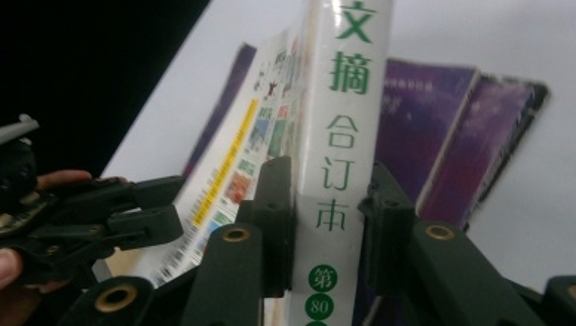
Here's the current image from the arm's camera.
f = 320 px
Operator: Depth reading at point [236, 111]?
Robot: 22.3 cm
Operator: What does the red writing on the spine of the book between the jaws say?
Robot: The large writing on the spine is green, not red, and it reads 文摘 合订本.
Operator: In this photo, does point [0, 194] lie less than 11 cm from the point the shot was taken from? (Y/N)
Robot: N
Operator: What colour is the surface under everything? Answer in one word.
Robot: White
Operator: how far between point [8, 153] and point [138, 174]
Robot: 15.1 cm
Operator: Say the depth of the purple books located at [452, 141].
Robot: 16.1 cm
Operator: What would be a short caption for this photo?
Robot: Gripper holding a thick book
